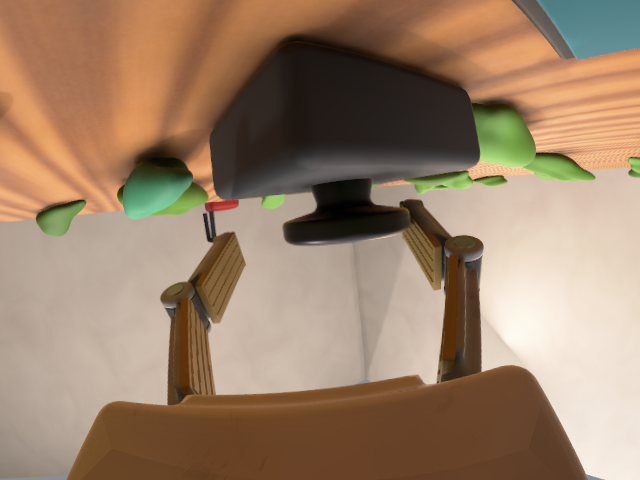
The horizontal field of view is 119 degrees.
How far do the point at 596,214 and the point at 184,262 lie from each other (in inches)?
103.41

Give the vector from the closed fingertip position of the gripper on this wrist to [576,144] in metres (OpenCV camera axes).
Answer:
(0.360, -0.136, 0.140)

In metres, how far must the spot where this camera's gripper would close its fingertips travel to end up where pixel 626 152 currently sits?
0.637

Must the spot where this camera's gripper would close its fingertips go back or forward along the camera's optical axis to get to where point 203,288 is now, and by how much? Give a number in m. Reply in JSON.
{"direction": "back", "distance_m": 0.039}

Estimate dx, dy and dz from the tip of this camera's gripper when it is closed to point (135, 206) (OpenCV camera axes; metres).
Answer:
(-0.133, -0.027, 0.022)

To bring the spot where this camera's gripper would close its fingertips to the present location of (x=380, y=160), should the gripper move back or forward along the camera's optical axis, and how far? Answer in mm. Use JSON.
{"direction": "back", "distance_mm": 70}

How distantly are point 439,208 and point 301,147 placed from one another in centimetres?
212.3

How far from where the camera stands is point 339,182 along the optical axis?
0.465 feet

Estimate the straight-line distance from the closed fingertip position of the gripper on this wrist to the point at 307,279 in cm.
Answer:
253.7

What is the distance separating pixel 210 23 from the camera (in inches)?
2.68

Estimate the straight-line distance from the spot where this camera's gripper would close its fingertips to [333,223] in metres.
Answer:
0.046

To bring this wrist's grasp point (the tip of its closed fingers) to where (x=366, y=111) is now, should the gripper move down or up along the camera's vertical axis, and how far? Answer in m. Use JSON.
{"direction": "up", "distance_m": 0.045}

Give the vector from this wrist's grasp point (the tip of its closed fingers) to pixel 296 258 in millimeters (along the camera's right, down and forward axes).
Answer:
(-200, 156, 2450)

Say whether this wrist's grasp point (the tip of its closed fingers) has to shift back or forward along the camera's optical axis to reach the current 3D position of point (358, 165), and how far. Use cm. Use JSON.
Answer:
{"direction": "back", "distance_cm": 7.2}

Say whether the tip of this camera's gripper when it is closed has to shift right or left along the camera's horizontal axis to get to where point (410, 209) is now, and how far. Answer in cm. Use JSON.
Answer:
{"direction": "right", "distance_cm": 4.9}

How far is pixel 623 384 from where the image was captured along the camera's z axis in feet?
3.175

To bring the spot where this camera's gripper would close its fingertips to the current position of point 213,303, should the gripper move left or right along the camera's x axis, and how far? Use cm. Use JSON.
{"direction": "left", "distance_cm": 5.0}

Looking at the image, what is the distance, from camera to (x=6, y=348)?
4.332 ft

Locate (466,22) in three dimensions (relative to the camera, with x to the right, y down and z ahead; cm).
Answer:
(4.8, -7.2, 7.6)

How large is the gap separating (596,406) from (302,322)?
93.96 inches
